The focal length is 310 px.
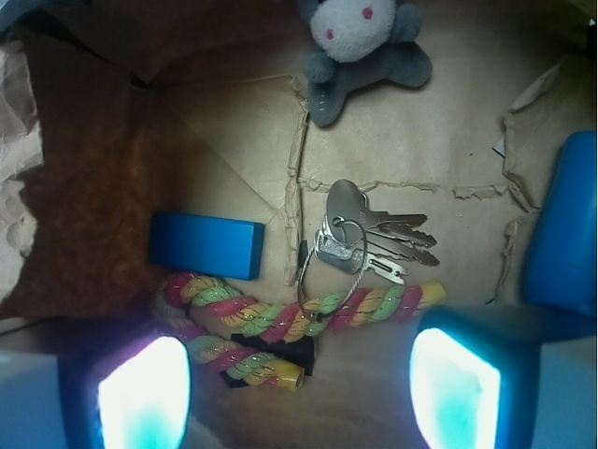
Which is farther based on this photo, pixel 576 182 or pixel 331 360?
pixel 331 360

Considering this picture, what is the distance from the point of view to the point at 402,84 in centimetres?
15.0

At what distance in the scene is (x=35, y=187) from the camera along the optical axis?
0.12 metres

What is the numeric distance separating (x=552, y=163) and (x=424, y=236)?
0.221ft

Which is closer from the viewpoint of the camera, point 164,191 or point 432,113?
point 432,113

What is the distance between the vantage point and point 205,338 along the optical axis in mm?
162

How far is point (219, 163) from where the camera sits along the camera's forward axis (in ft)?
0.56

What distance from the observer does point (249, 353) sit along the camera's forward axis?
157 millimetres

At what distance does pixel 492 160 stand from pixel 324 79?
8.9 cm

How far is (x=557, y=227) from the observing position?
0.388 feet

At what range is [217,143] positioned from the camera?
171 mm

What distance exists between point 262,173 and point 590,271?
0.15 metres

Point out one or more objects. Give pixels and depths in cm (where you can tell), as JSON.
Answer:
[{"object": "multicoloured twisted rope", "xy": [296, 323]}, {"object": "silver keys", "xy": [370, 239], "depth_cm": 15.3}, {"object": "flat blue block", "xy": [206, 245], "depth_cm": 15.8}, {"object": "grey plush toy", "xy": [360, 37], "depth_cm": 11.1}]

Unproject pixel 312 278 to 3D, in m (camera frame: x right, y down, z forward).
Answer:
(0.015, 0.026, 0.163)

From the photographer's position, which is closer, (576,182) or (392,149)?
(576,182)

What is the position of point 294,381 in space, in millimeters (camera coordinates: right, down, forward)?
(5, 74, 149)

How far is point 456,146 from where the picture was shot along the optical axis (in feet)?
0.48

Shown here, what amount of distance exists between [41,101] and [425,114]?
16.8 cm
